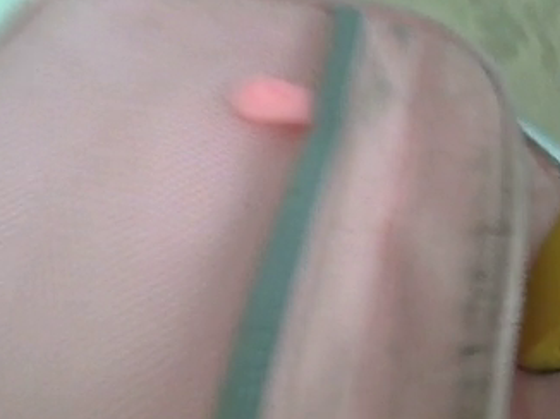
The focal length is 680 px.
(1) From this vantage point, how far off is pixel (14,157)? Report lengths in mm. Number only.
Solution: 167
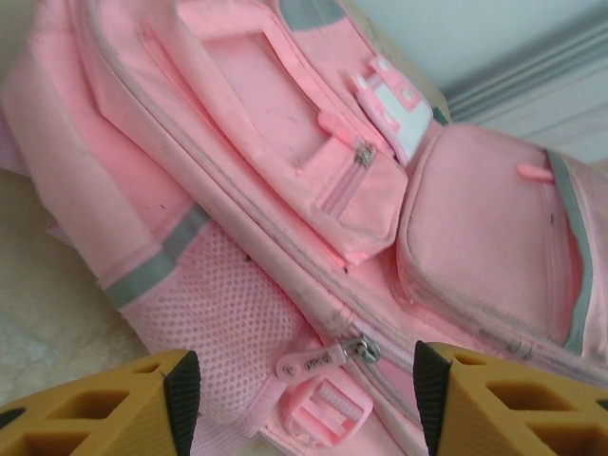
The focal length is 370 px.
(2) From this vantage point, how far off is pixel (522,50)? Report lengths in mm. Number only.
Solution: 806
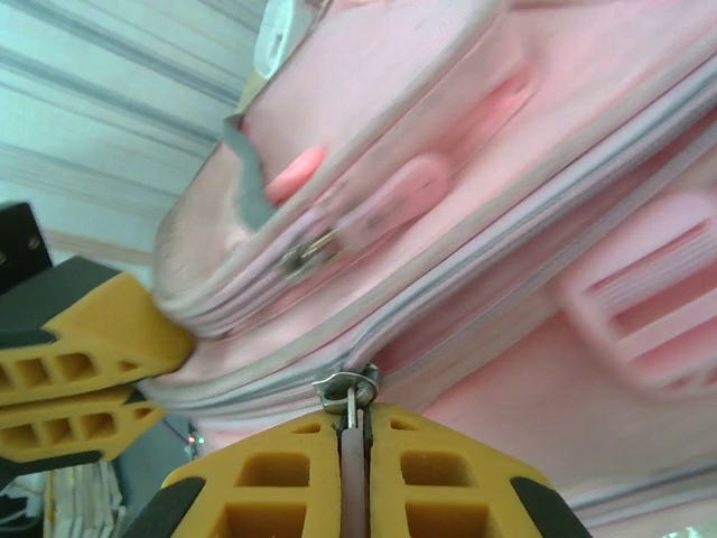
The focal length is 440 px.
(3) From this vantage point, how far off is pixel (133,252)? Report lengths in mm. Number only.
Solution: 723
